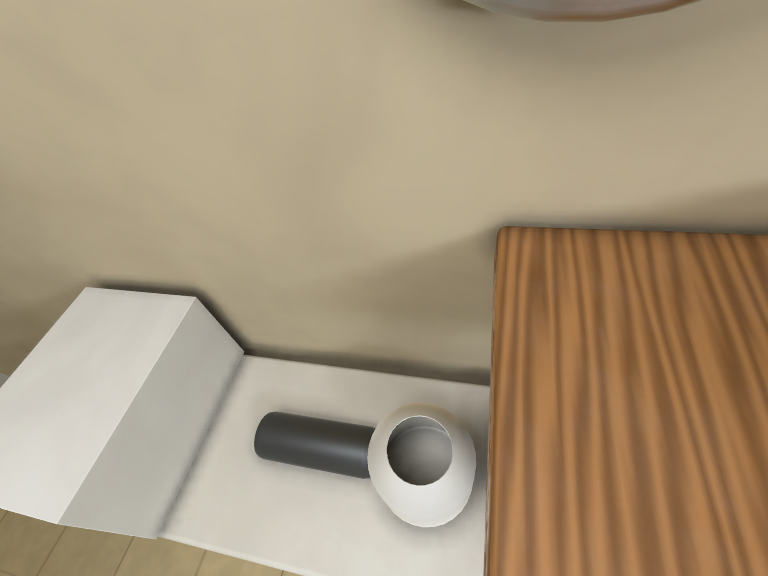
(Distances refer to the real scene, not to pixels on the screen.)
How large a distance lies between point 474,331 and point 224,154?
1.850 ft

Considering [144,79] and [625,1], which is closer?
[625,1]

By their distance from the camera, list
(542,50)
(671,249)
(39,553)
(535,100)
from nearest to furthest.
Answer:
1. (542,50)
2. (535,100)
3. (671,249)
4. (39,553)

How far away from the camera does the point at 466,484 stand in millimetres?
647

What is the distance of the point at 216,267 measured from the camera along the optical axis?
790 millimetres

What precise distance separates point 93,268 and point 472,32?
97.0cm

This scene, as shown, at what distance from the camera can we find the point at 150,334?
806 mm

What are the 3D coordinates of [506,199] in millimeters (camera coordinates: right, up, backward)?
(167, 121, -512)

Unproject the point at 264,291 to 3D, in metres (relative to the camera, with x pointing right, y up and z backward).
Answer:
(-0.264, -0.008, -0.829)

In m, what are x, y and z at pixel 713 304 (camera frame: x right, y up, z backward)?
(0.368, -0.018, -0.419)

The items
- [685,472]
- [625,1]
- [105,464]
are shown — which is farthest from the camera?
[105,464]

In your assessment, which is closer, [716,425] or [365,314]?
[716,425]

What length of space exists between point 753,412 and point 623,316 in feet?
0.439

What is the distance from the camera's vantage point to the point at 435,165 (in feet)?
1.614

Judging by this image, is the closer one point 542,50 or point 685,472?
point 685,472

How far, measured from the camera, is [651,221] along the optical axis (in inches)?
19.46

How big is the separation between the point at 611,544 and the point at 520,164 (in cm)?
39.6

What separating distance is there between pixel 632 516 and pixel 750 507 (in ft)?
0.303

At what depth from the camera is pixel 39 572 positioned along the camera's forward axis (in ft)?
5.350

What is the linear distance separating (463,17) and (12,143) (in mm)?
733

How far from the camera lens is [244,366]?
3.375ft

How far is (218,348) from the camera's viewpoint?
947mm

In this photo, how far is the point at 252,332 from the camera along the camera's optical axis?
3.308 ft
